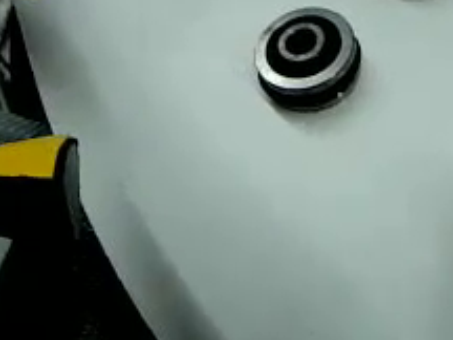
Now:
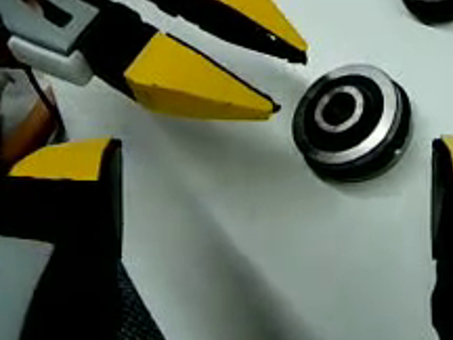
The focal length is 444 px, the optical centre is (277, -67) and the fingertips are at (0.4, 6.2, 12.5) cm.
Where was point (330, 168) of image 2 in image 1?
[283, 92]
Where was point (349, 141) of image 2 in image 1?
[304, 71]
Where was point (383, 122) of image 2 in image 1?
[337, 61]
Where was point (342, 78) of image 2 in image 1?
[309, 17]
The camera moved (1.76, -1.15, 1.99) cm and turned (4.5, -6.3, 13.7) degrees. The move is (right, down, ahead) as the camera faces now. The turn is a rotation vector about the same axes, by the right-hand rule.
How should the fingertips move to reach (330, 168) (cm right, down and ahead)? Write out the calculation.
Same point in image 1: (283, 92)
Lens distortion: large, but it has little effect on this depth
Without the rotation = (283, 92) rotated by (-4.5, 6.3, -13.7) degrees = (376, 122)
Parallax in x = 376 - 330 = 46 px
Pixels from centre = 376 - 277 = 99 px
Depth = (focal length · move right - pixels from centre · move ahead) / parallax = (444 · 1.76 - 99 · 1.99) / 46 = (781.44 - 197.01) / 46 = 584.43 / 46 = 12.7 cm
Right of the camera ≈ 1.7 cm
Down from the camera ≈ 7.5 cm
From the fingertips = (right, down, depth) - fingertips = (1.7, 7.5, 12.7) - (0.4, 6.2, 12.5) = (1.3, 1.3, 0.2) cm
Between the fingers? maybe
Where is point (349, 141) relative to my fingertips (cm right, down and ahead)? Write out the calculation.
Same point in image 1: (304, 71)
Lens distortion: too large to triangulate
Depth by eye ≈ 13.4 cm
Right of the camera ≈ 2.4 cm
Down from the camera ≈ 6.9 cm
From the fingertips = (right, down, depth) - fingertips = (2.4, 6.9, 13.4) - (0.4, 6.2, 12.5) = (2.0, 0.7, 0.9) cm
Between the fingers? maybe
